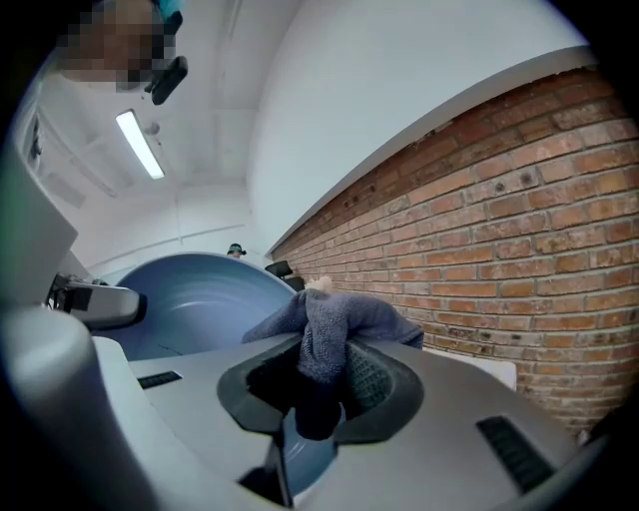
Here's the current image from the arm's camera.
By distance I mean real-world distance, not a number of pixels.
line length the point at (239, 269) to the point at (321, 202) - 0.79 m.
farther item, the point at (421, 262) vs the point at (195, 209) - The point at (195, 209).
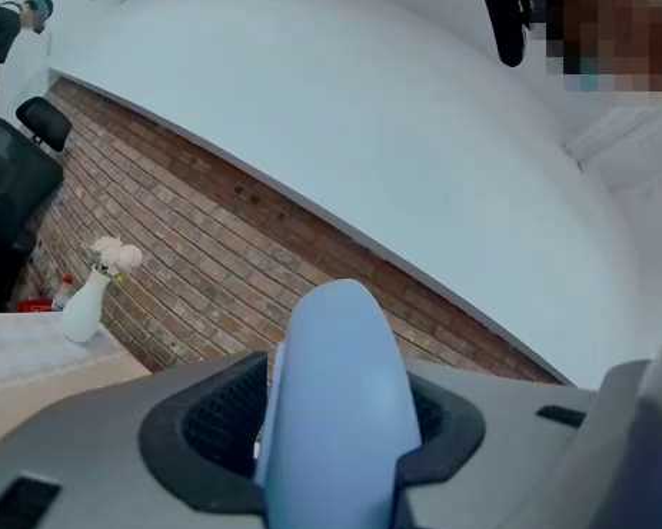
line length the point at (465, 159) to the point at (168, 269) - 1.23 m.
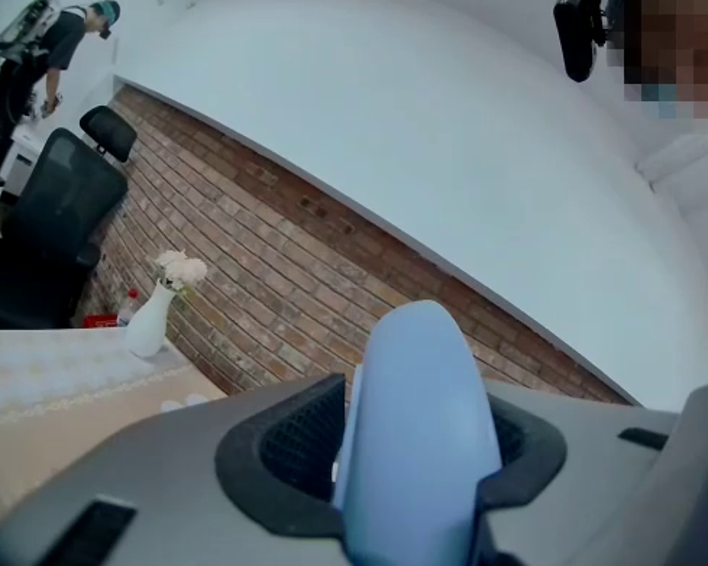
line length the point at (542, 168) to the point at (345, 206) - 0.82 m.
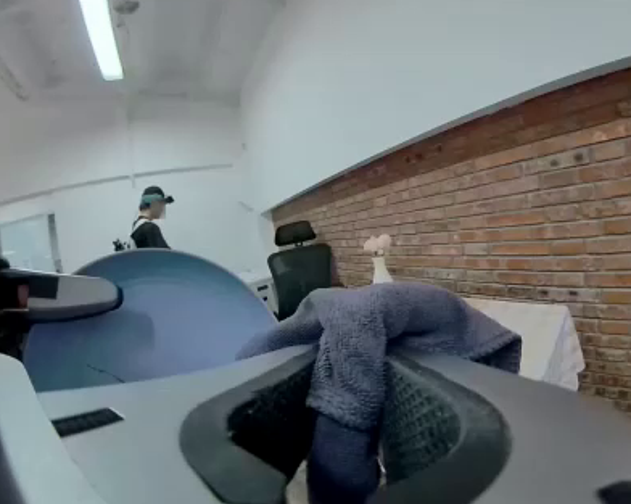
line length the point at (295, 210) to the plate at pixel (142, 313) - 2.41 m.
